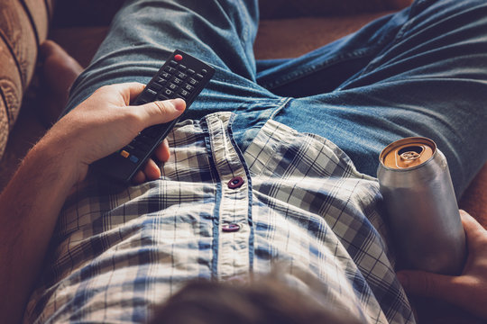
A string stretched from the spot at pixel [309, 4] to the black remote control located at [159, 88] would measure 0.424 m.
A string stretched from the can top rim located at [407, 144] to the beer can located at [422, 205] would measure 0.057 m.
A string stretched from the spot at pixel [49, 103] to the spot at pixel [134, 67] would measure 0.225 m.
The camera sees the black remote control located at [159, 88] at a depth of 0.702 m.
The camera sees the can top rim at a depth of 0.597 m.
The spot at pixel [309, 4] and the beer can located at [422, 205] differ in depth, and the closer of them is the beer can located at [422, 205].
